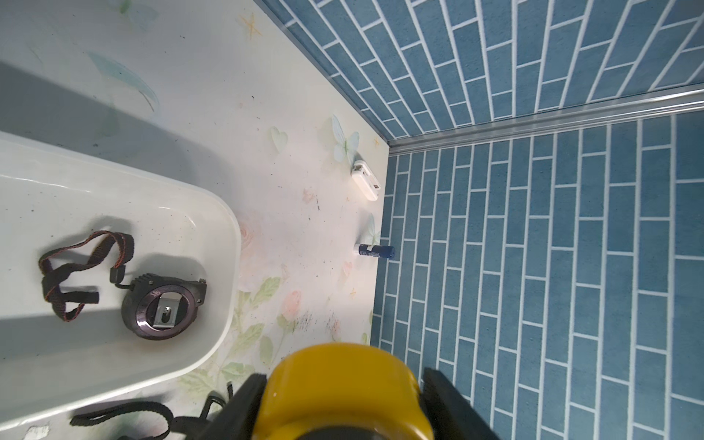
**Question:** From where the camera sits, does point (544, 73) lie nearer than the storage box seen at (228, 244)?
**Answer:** no

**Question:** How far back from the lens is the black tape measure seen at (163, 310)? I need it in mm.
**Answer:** approx. 243 millimetres

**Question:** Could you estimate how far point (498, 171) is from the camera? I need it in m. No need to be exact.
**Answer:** approx. 0.61 metres

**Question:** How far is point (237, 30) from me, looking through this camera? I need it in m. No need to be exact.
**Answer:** approx. 0.32 metres

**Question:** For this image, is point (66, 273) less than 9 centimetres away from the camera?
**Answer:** no

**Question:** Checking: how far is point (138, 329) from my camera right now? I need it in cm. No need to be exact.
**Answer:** approx. 23 centimetres

